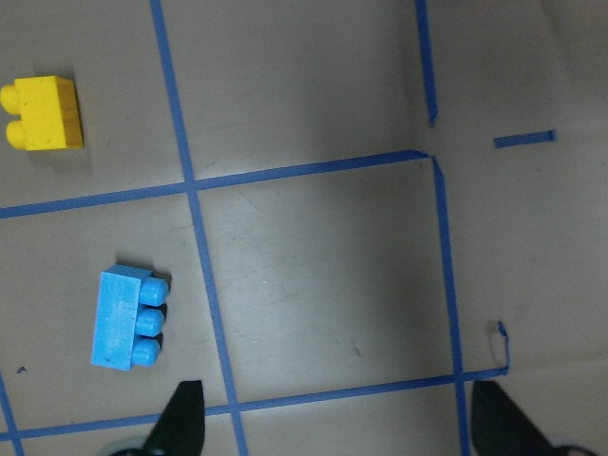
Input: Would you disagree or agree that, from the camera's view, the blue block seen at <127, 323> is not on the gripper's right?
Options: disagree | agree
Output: agree
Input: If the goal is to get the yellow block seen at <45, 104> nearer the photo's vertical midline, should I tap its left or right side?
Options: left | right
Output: left
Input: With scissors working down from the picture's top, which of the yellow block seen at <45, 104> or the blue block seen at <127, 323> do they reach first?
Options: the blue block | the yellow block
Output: the yellow block
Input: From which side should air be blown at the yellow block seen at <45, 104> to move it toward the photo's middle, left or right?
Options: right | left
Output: left
